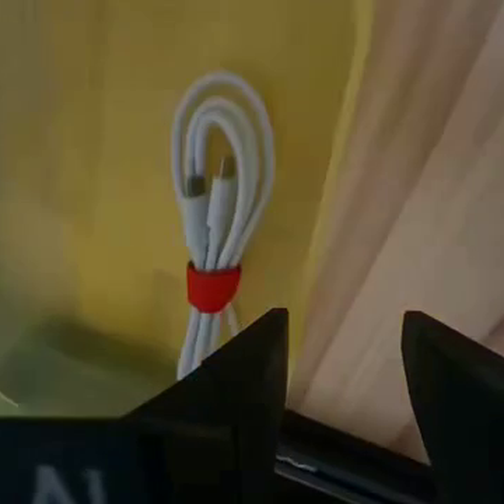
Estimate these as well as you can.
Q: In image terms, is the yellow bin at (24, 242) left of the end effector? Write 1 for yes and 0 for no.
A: 1
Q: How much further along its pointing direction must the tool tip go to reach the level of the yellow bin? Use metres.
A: about 0.10 m
